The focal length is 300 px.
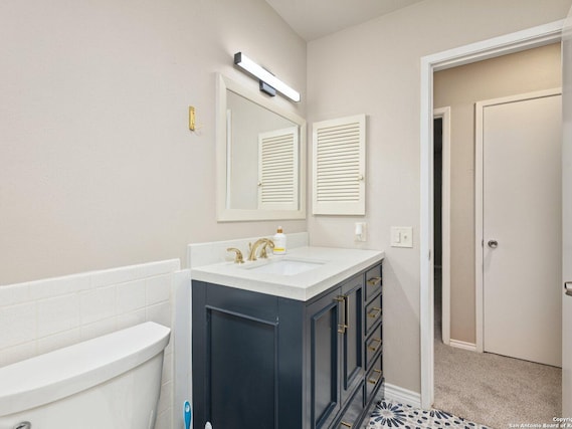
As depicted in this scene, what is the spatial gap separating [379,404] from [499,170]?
6.40 ft

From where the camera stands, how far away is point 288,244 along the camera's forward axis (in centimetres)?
199

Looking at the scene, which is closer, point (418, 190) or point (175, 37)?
point (175, 37)

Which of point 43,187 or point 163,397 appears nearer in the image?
point 43,187

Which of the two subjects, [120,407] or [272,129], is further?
[272,129]

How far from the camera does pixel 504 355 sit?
2.44 m

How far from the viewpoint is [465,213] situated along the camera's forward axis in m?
2.56

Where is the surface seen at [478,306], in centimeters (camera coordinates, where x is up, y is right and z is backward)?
(-75, 156, -251)

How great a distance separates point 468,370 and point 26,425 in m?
2.56

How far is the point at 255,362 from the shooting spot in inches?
43.9

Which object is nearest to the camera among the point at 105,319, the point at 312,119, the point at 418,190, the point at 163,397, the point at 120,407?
the point at 120,407

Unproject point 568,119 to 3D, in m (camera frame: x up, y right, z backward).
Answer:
(0.41, 1.20, -1.33)

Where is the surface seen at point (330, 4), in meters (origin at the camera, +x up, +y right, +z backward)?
(1.30, 0.27, -1.86)

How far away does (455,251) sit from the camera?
2.61 meters

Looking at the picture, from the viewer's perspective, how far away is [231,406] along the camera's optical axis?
119 centimetres

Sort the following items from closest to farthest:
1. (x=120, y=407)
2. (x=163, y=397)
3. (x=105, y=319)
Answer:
(x=120, y=407), (x=105, y=319), (x=163, y=397)

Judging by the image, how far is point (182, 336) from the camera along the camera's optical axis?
127 centimetres

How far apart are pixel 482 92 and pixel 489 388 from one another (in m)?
2.19

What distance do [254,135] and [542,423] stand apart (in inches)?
88.2

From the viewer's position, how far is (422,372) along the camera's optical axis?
1811 millimetres

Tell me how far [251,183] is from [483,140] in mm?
1981

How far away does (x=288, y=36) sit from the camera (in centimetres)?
204

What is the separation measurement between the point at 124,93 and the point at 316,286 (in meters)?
0.99
